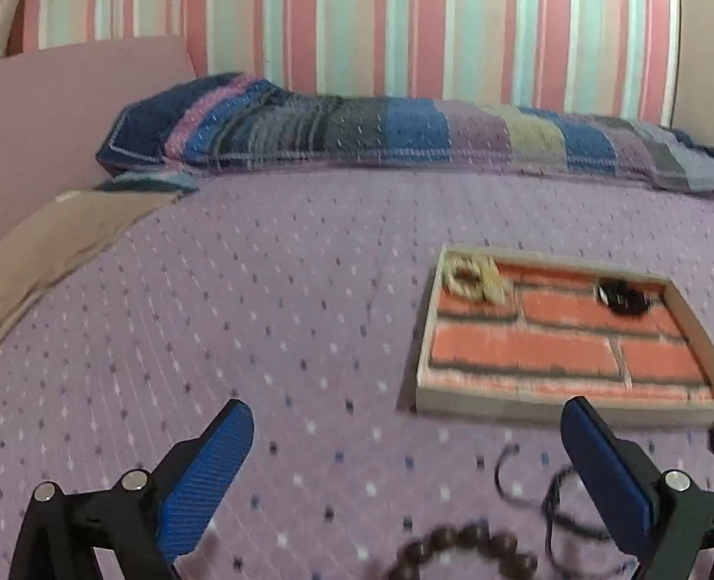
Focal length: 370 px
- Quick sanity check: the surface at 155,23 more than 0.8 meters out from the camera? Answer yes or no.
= Yes.
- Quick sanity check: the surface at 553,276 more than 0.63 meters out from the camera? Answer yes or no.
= No.
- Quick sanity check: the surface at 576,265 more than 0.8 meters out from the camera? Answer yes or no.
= No.
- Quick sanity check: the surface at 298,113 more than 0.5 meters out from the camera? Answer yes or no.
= Yes.
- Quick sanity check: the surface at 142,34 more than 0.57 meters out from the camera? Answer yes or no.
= Yes.
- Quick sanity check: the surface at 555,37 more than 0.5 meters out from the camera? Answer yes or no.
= Yes.
